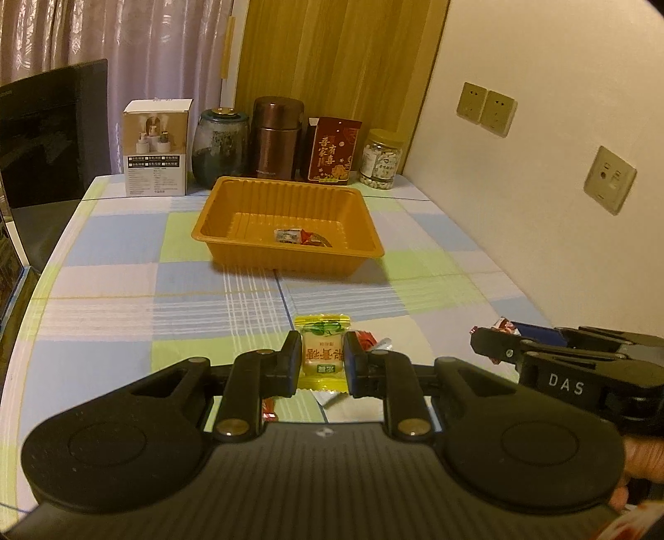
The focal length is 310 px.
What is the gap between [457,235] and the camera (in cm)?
67.1

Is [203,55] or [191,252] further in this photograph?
[203,55]

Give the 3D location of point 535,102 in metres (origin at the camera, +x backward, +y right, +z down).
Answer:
(-0.454, 0.422, -0.321)

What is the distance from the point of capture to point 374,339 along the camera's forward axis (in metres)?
0.38

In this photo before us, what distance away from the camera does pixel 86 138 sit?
0.59 metres

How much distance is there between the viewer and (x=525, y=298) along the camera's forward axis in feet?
1.74

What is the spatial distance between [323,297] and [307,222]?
7.98 inches

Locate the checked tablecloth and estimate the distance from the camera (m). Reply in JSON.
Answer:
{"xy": [125, 316], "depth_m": 0.338}

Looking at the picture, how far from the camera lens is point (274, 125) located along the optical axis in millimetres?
602

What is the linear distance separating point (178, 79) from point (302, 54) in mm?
912

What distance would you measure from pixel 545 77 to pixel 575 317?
18.35 inches

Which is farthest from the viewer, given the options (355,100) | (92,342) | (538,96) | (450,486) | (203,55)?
(203,55)

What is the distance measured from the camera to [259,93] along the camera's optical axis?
0.63m

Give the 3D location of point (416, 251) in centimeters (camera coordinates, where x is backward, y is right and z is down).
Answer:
(-58.9, 17.9, -2.3)

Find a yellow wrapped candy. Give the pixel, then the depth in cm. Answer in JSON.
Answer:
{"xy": [323, 353], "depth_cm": 14.7}

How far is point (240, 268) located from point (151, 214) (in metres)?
0.23

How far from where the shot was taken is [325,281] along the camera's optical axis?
0.47 metres

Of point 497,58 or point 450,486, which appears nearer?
point 450,486

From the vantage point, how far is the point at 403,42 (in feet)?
2.09
